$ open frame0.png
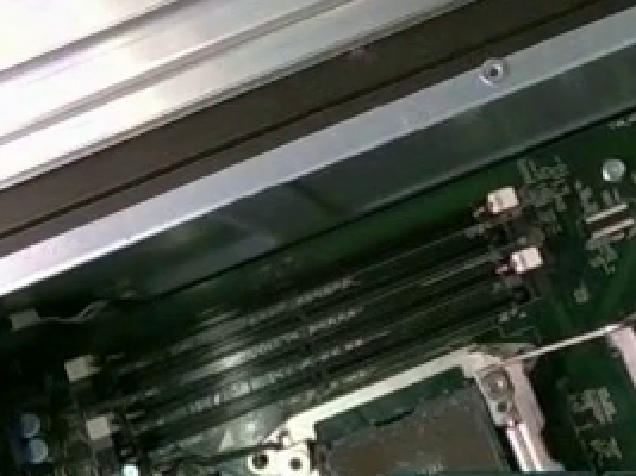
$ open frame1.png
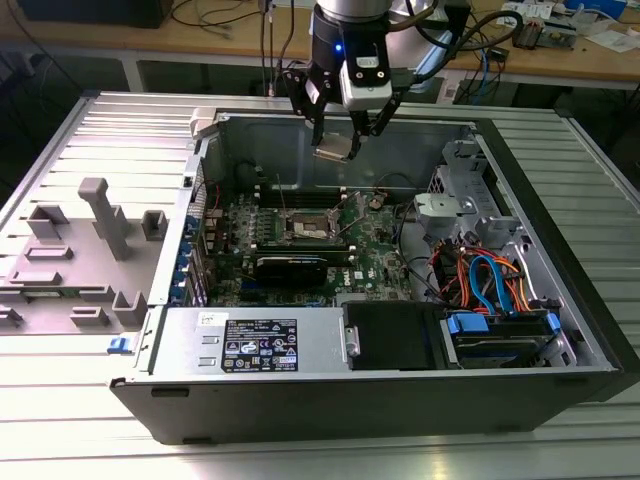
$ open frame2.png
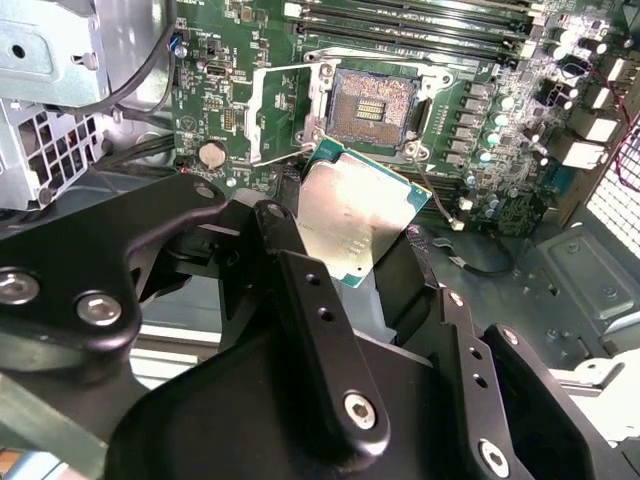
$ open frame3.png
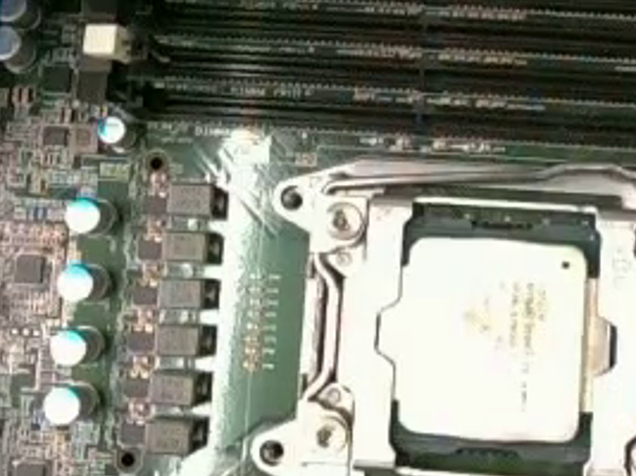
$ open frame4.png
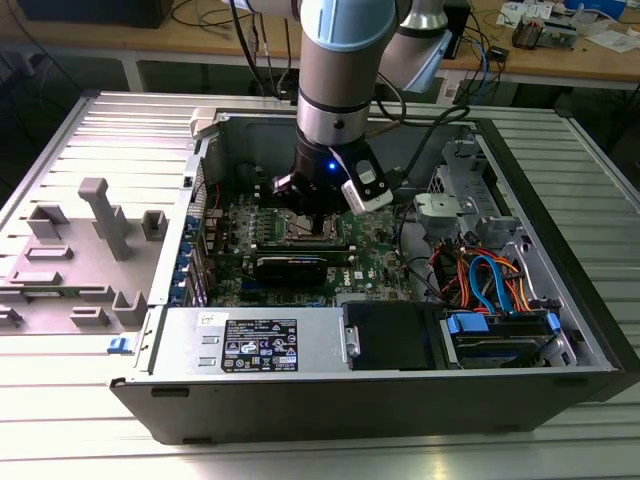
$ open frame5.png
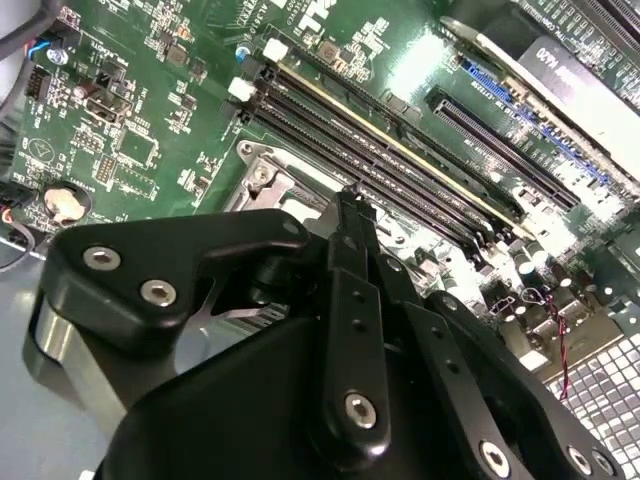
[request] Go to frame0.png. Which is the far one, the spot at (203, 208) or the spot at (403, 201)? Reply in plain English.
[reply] Of the spot at (203, 208) and the spot at (403, 201), the one sitting further away is the spot at (403, 201).
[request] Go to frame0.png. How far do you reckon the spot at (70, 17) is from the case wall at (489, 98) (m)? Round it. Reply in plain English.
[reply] Going straight from the spot at (70, 17) to the case wall at (489, 98) covers 0.25 m.
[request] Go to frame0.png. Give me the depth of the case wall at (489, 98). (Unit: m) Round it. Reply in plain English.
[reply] The depth of the case wall at (489, 98) is 0.17 m.
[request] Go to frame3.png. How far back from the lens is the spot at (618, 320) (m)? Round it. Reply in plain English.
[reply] Measured from the camera, the spot at (618, 320) is 0.19 m away.
